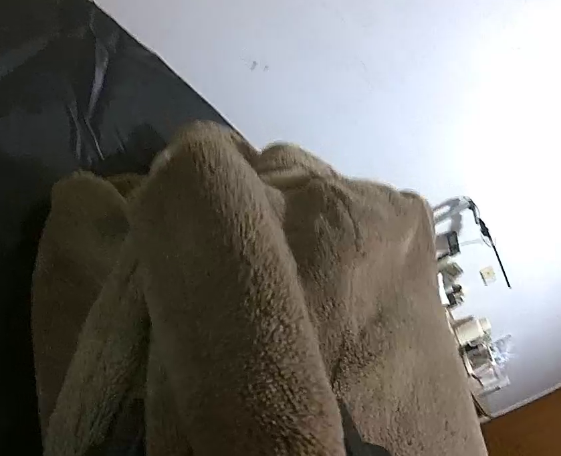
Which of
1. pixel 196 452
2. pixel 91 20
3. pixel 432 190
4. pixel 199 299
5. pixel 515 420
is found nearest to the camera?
pixel 196 452

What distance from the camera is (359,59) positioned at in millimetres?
1476

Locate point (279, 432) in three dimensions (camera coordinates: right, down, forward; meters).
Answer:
(0.000, 0.042, 0.077)

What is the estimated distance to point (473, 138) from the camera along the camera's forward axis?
168.5 cm

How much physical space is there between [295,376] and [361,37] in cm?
157.1

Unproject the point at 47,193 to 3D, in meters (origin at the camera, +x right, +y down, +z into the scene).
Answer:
(-0.109, -0.020, 0.171)

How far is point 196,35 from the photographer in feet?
4.538

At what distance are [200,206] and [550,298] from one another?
121.33 inches

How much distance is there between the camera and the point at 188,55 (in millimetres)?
1426

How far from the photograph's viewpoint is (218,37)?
4.589 feet

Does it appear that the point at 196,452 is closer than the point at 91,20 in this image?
Yes

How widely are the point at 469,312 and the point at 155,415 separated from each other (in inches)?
108.04

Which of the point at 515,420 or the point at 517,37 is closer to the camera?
the point at 517,37

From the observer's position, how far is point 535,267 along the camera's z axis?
2220mm

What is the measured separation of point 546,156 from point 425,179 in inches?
27.57

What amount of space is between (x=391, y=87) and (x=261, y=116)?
540 mm

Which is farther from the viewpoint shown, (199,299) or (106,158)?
(106,158)

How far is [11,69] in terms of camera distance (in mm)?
185

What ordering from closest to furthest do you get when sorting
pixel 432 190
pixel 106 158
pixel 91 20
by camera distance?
pixel 106 158
pixel 91 20
pixel 432 190

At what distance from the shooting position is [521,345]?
2.783m

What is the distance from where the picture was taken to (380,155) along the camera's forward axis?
174.8 centimetres

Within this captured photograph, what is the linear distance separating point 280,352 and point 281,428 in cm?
1.8

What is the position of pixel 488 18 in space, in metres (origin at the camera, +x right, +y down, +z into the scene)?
(0.842, -0.874, 1.331)
